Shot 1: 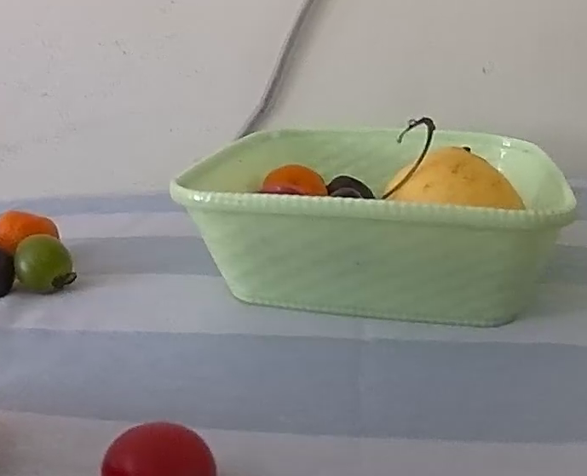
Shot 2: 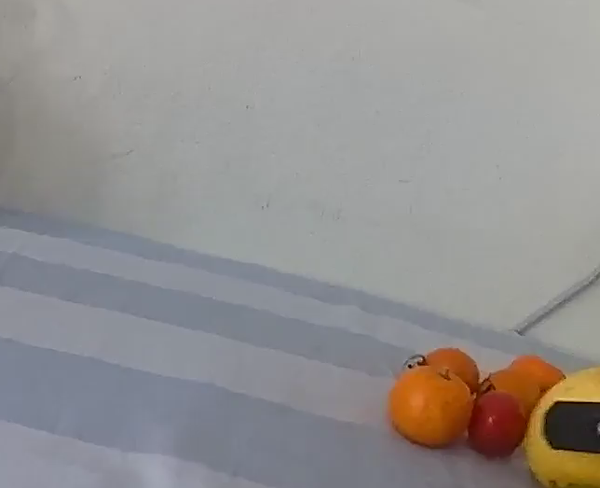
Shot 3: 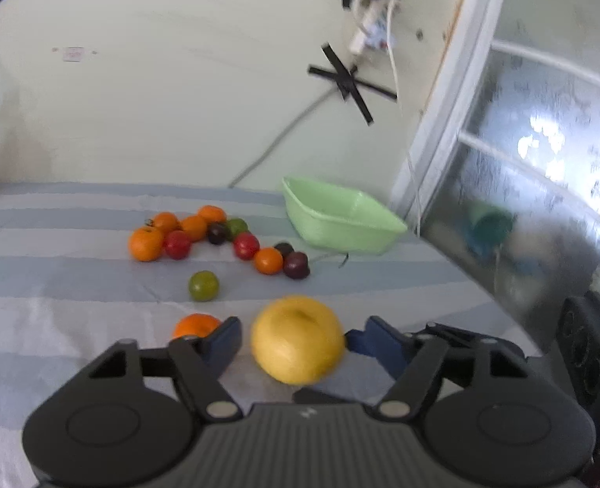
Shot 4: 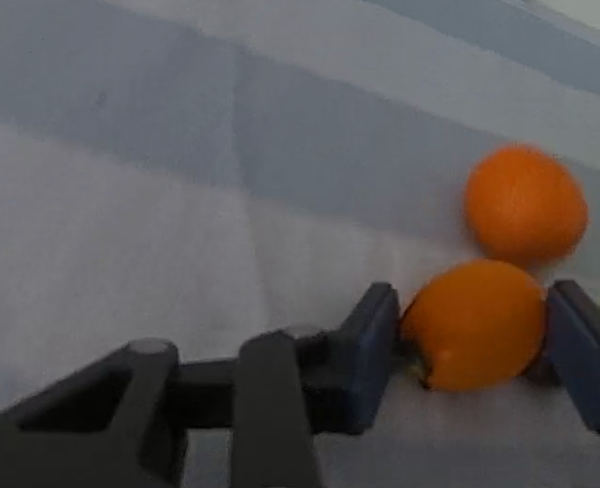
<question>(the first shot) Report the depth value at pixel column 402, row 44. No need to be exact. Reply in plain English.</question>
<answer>Somewhere near 451 mm.</answer>
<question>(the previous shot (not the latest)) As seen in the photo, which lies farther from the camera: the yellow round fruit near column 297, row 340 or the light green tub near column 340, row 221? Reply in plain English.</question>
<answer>the light green tub</answer>
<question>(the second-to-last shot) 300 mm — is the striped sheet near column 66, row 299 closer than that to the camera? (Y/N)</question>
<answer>Y</answer>
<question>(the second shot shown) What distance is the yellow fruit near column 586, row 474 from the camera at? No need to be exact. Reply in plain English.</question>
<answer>Its depth is about 259 mm.</answer>
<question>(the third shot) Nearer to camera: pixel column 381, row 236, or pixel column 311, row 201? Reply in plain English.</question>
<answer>The nearer one is pixel column 381, row 236.</answer>
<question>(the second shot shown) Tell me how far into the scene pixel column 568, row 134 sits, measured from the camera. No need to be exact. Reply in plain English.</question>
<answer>513 mm or so.</answer>
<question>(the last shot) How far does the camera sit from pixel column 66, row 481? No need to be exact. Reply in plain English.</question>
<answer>I'd estimate 71 mm.</answer>
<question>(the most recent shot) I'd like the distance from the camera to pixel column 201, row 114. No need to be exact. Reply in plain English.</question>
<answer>Approximately 187 mm.</answer>
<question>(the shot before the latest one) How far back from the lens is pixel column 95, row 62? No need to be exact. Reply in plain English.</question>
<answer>I'd say 288 mm.</answer>
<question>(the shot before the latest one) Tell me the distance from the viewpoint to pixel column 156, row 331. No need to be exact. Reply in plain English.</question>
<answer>Depth: 211 mm.</answer>
